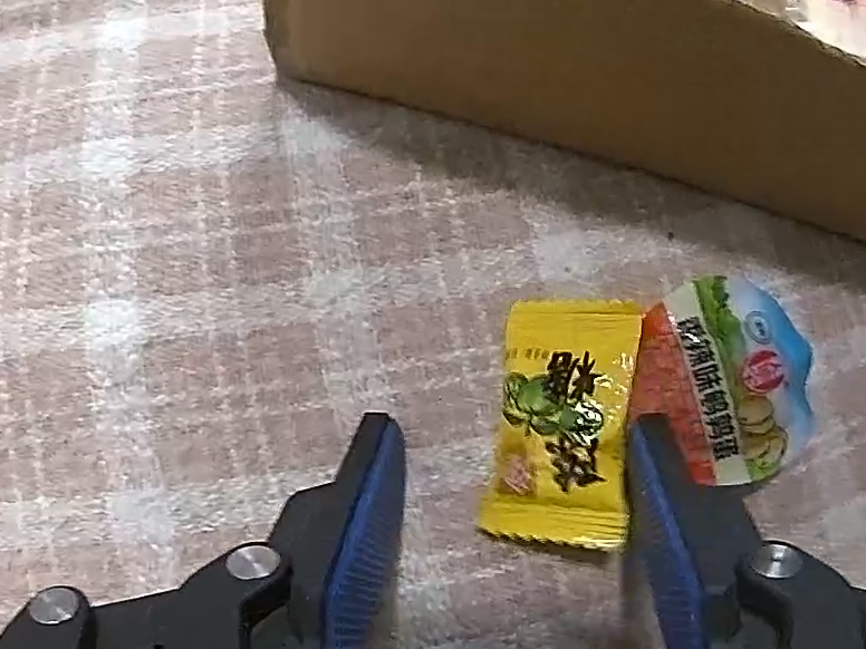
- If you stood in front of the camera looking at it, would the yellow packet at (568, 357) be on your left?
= yes
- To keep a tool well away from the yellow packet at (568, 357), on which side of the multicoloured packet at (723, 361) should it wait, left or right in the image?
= right
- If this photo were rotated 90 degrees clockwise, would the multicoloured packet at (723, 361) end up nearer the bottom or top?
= bottom
